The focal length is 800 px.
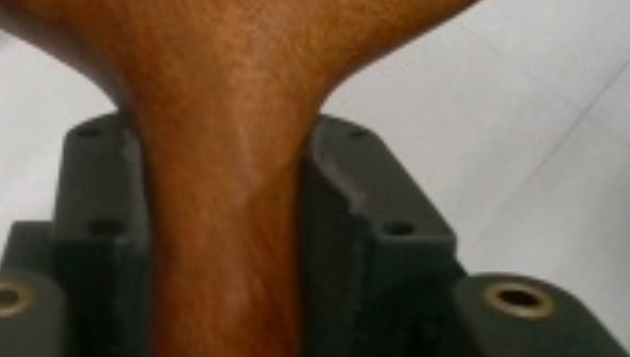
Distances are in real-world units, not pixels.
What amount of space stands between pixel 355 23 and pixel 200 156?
28 mm

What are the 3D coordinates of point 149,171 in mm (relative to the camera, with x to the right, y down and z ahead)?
(-22, -1, 103)

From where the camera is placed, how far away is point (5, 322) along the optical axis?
71 millimetres

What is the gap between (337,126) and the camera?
11.6 cm

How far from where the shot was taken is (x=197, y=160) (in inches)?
4.04

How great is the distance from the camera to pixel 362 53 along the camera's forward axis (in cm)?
11.6

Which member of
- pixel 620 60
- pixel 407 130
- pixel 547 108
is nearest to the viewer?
pixel 407 130

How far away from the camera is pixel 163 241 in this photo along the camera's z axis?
10.0cm

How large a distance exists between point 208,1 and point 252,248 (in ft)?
0.106

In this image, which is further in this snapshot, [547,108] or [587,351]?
[547,108]

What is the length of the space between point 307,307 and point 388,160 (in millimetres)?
22

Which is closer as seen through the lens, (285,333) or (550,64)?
(285,333)

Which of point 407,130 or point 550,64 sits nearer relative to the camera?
point 407,130

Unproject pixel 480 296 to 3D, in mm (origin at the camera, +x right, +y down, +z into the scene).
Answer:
(16, 12, 84)

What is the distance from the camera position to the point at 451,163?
0.312 m

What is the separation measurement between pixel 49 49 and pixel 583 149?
273 millimetres

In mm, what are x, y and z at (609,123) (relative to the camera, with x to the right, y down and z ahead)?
(117, -21, 358)

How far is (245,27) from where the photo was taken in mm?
106

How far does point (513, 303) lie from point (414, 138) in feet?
0.756

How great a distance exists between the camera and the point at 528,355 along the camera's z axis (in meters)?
0.075

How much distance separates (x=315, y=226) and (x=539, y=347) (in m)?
0.033

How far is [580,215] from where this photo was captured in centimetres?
31.9

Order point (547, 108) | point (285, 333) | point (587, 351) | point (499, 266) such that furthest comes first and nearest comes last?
point (547, 108), point (499, 266), point (285, 333), point (587, 351)
